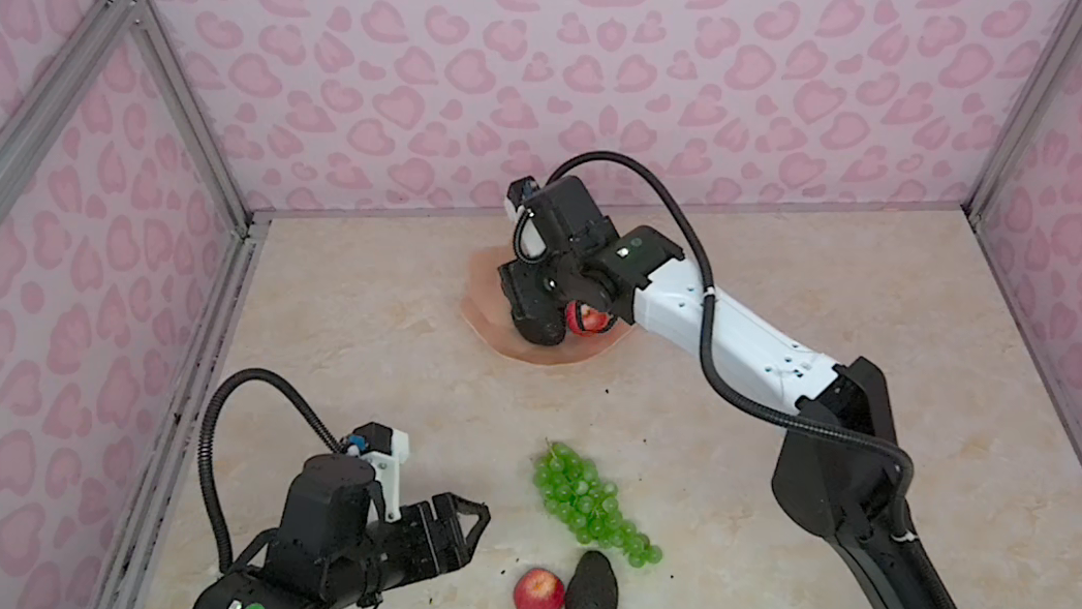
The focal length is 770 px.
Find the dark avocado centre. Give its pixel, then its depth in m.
(590, 604), 0.800 m
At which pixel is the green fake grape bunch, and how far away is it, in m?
(566, 481), 0.907 m
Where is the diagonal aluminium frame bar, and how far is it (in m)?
(110, 8), 0.908 m
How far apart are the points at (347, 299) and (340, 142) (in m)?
0.239
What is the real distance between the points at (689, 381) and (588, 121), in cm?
40.6
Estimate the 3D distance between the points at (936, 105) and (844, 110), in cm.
13.2
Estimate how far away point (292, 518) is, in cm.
58.2
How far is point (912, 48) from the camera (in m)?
1.052
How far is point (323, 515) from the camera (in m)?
0.572
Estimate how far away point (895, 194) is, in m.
1.255
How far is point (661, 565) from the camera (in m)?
0.874
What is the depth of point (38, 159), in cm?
77.1
